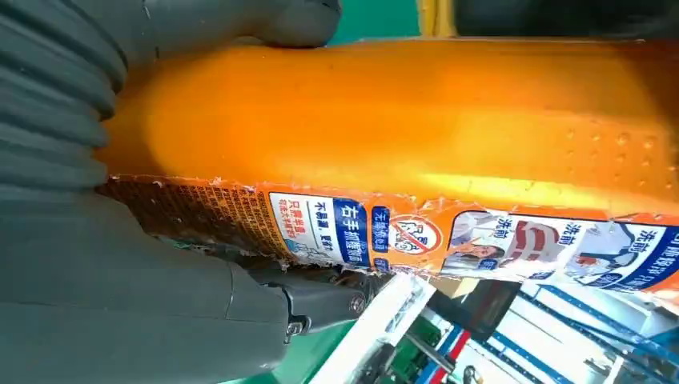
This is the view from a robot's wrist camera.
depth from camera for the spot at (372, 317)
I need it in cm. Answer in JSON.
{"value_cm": 80.6}
